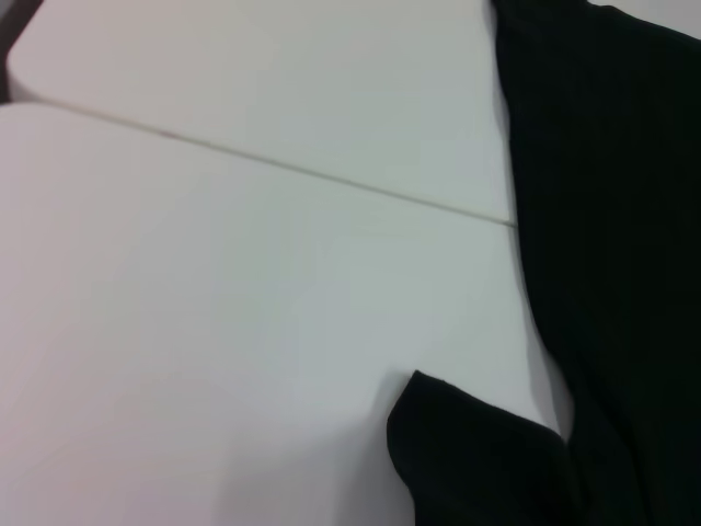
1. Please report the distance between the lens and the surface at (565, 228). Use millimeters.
The z-distance from the camera to the surface at (565, 228) is 355 millimeters.
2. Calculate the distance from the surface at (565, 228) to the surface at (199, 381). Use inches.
Between the surface at (565, 228) and the surface at (199, 381), the distance is 8.4 inches.
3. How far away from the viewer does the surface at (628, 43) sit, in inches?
The surface at (628, 43) is at a depth of 20.1 inches.
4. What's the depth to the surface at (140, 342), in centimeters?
The range from the camera to the surface at (140, 342) is 24.4 centimeters.
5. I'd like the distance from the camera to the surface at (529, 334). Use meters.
The camera is separated from the surface at (529, 334) by 0.301 meters.
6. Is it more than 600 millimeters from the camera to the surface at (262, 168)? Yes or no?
No
